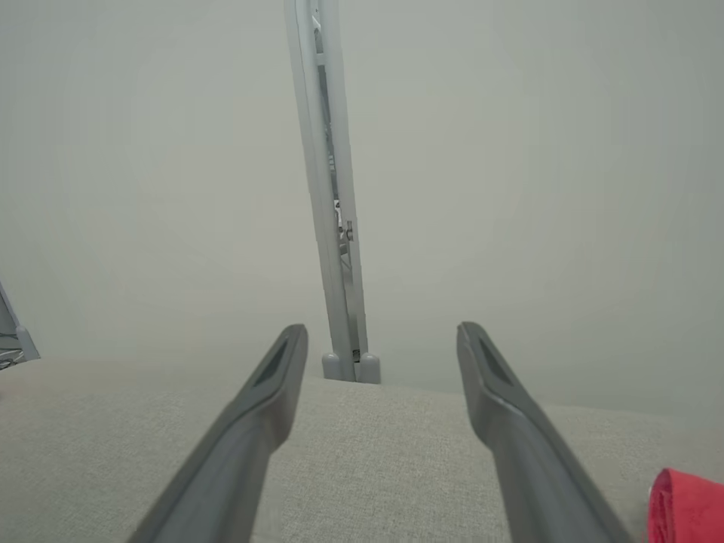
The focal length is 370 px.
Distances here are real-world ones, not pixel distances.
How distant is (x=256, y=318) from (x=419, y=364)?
33.5 cm

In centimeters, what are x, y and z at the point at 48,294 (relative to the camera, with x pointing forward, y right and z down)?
(93.8, -77.9, 5.8)

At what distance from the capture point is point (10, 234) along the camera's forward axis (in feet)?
2.981

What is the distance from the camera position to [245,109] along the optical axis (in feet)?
2.044

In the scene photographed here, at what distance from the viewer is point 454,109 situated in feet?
1.757

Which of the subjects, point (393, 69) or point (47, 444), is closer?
point (47, 444)

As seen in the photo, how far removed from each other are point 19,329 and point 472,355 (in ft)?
4.374

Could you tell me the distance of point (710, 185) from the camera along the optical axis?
0.458 metres

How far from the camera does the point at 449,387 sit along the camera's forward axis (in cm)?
66.8

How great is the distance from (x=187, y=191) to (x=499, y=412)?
74.1cm

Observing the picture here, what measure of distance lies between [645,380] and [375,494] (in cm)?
52.8

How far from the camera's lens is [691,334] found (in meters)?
0.510

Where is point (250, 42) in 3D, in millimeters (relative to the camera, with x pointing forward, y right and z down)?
(588, -167, -342)

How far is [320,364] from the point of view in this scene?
0.734 meters

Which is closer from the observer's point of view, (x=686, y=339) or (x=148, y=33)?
(x=686, y=339)

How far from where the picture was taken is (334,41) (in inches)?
22.12

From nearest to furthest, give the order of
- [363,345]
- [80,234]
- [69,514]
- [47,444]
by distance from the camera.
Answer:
[69,514]
[47,444]
[363,345]
[80,234]

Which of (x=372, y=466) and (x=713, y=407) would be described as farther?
(x=713, y=407)

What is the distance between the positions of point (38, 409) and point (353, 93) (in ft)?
1.857

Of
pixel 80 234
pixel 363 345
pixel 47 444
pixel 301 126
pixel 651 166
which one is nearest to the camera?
pixel 47 444

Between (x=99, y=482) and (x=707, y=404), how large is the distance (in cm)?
78.3

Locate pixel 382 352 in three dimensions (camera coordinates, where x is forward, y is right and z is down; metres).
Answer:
(0.694, 0.039, 0.154)

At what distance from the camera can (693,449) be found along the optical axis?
27.1 cm
